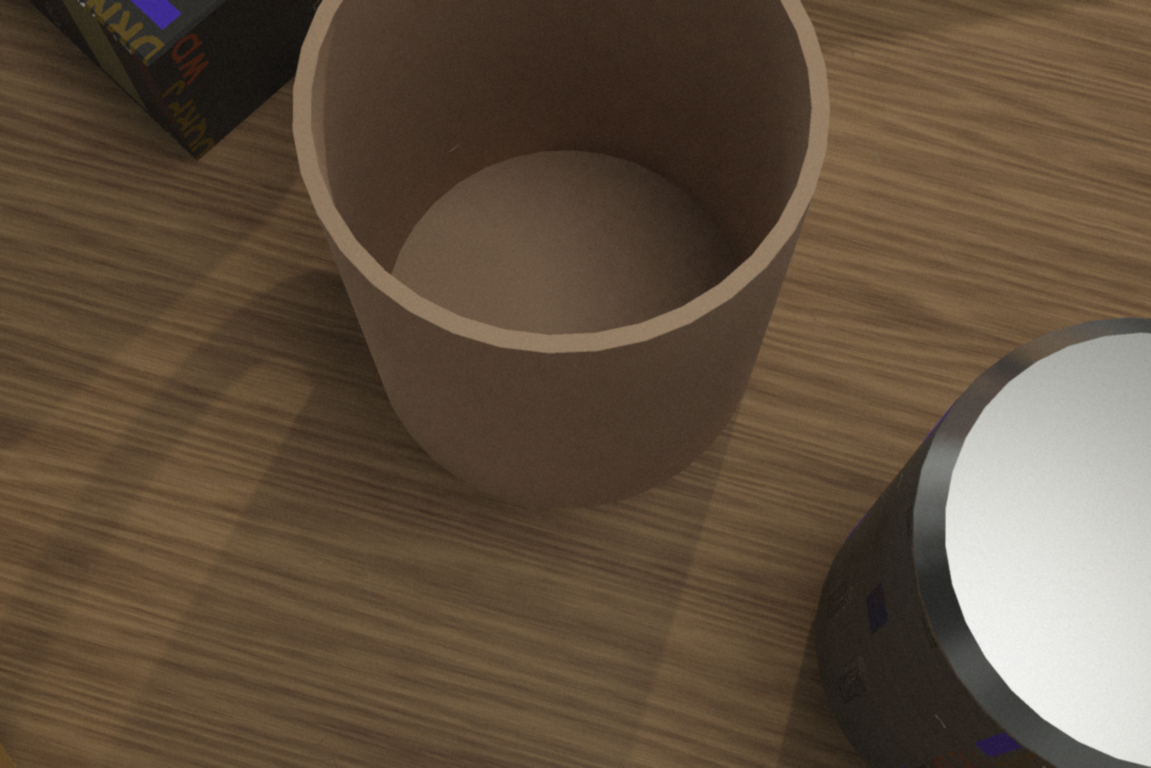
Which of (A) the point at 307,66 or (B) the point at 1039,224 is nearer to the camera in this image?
(A) the point at 307,66

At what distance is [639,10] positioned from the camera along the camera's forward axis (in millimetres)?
304

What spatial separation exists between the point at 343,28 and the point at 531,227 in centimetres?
10.2

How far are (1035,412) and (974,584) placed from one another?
2.9 cm

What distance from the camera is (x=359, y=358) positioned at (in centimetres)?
35.8

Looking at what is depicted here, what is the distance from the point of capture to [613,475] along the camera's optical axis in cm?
32.4

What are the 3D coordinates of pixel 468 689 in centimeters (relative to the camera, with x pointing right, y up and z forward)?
(-2.3, -6.5, 33.5)

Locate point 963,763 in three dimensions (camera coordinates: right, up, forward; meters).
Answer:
(0.065, -0.063, 0.263)

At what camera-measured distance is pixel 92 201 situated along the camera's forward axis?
37.0 centimetres

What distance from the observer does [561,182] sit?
14.43 inches

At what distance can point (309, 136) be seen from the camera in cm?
25.6

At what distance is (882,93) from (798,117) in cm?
11.4

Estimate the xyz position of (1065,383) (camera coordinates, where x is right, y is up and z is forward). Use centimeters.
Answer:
(7.5, 0.0, 24.1)

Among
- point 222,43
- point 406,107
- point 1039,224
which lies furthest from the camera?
point 1039,224

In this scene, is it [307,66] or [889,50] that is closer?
[307,66]

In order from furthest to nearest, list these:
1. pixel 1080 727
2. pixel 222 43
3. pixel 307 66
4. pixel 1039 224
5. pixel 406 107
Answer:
pixel 1039 224, pixel 222 43, pixel 406 107, pixel 307 66, pixel 1080 727

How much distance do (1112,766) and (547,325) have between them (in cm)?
17.0

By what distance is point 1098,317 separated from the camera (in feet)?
1.183

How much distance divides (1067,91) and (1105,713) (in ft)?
0.647

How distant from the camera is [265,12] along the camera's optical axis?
1.144ft

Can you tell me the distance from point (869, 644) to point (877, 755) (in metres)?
0.046

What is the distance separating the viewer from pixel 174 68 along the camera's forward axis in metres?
0.337

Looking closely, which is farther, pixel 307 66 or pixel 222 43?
pixel 222 43
